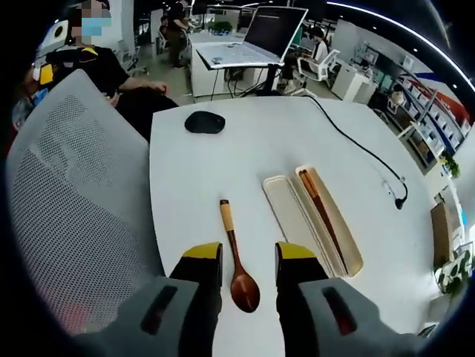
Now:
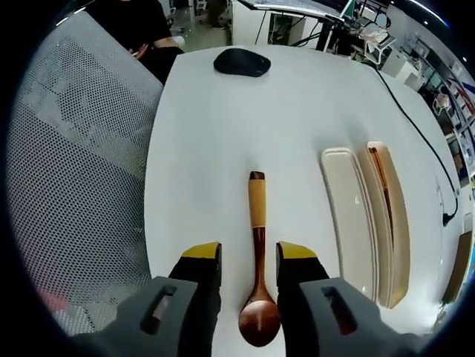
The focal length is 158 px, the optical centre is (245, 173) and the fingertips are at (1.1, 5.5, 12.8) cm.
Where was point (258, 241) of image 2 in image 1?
[231, 239]
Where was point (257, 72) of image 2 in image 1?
[216, 130]
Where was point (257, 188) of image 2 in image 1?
[226, 209]
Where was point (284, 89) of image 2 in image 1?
[237, 141]
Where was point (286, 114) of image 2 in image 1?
[238, 159]
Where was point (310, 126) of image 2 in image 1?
[255, 164]
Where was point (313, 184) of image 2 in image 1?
[260, 203]
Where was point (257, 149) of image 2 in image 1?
[221, 186]
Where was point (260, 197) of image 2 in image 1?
[228, 214]
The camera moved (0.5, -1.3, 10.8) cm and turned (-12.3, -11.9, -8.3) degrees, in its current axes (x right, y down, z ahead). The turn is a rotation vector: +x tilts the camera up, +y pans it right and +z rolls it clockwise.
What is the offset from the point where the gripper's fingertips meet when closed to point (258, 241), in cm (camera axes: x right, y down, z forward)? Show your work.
Match in image 1: (231, 239)
Lens distortion: small
With the camera's turn undone = (231, 239) rotated by (12.3, 11.9, 8.3) degrees = (257, 202)
Disparity in y = 202 - 241 = -39 px
Pixels from centre = 202 - 173 = 29 px
Depth = (focal length · move down - pixels from centre · move ahead) / disparity = (158 · (-1.3) - 29 · 10.8) / (-39) = (-205.4 - 313.2) / (-39) = -518.6 / (-39) = 13.3 cm
Right of the camera ≈ 1.1 cm
Down from the camera ≈ 6.1 cm
From the fingertips = (right, down, depth) - fingertips = (1.1, 6.1, 13.3) - (1.1, 5.5, 12.8) = (0.0, 0.6, 0.5) cm
Would the fingertips close on that exact spot? maybe
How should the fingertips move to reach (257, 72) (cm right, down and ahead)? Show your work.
Match in image 1: (216, 130)
Lens distortion: too large to triangulate
Depth ≈ 21.8 cm
Right of the camera ≈ 1.9 cm
Down from the camera ≈ -16.5 cm
From the fingertips = (right, down, depth) - fingertips = (1.9, -16.5, 21.8) - (1.1, 5.5, 12.8) = (0.8, -22.0, 9.0) cm
Would the fingertips close on that exact spot? no
